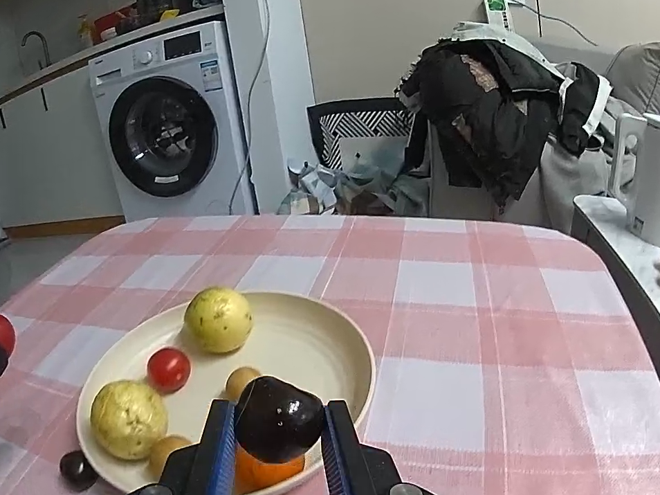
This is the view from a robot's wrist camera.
To stretch a string straight from the camera to one object, which needs the longer string, the dark round fruit at (278, 419) or the yellow-green fruit at (128, 409)?
=> the yellow-green fruit
Measuring sideways from the yellow-green fruit at (128, 409), which edge of the frame, right or left, could a ruler reach only in the longest distance?
=> right
To push the yellow-green fruit at (128, 409) closer to the dark round fruit at (278, 419), which way in the camera image should the gripper shove it, left or right?
=> right
If each were laid down on its own shelf, which would need the longer shelf, the yellow-green fruit at (128, 409) or the dark round fruit at (278, 419)?
=> the yellow-green fruit
If the dark round fruit at (278, 419) and the yellow-green fruit at (128, 409) swapped places, would the dark round fruit at (278, 419) look smaller to the camera afterward?
=> yes
